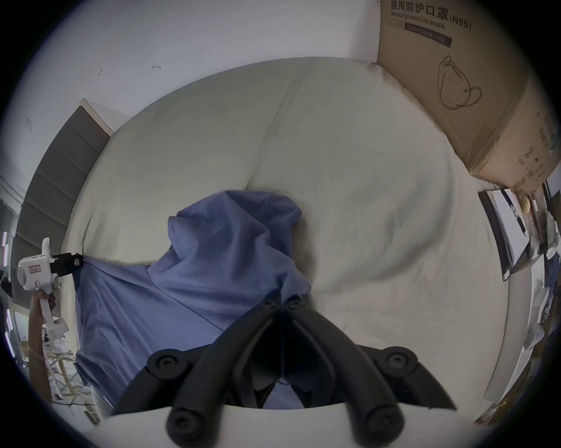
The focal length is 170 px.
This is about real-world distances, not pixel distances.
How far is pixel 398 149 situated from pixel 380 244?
0.515 feet

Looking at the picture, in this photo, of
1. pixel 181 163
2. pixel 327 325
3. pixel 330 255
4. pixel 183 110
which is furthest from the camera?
pixel 183 110

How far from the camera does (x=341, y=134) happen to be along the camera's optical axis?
0.697 ft

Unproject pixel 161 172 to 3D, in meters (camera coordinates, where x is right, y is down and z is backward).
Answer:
(-0.219, -0.096, -0.246)

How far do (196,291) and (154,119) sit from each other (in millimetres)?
590

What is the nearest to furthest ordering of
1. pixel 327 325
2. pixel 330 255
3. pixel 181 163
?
pixel 327 325 < pixel 330 255 < pixel 181 163

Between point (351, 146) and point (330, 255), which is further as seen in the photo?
point (351, 146)

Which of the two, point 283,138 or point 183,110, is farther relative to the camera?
point 183,110

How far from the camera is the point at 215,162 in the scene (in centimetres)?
22.5

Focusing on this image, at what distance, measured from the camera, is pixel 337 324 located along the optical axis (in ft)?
0.428

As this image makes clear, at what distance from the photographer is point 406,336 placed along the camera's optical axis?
111 millimetres

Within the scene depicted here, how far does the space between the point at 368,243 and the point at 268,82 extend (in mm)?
425

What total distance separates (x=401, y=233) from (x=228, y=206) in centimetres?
18.8

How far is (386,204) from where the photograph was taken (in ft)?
0.543

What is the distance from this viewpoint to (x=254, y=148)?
222 mm

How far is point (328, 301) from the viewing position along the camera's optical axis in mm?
140

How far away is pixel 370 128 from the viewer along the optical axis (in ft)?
0.700

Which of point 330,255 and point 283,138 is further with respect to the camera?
point 283,138

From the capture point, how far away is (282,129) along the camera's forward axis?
231 mm

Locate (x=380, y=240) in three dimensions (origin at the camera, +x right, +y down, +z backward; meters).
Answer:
(0.104, 0.016, -0.152)

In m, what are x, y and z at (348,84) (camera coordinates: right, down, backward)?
(0.162, -0.332, -0.280)

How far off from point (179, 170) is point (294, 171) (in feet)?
0.621

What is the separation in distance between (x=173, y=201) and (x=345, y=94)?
38.1 cm
